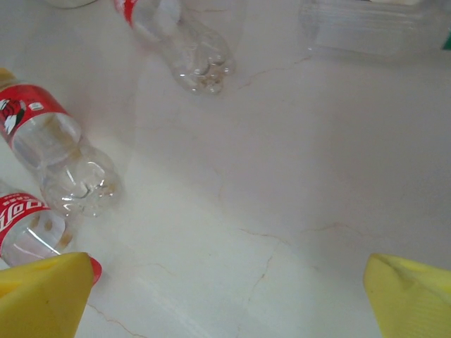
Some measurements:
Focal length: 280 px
Question: I want to know the distance between the gripper fingertips and the red-labelled bottles seen at x=25, y=229.
[1] 12.1 centimeters [2] 25.8 centimeters
Answer: [2] 25.8 centimeters

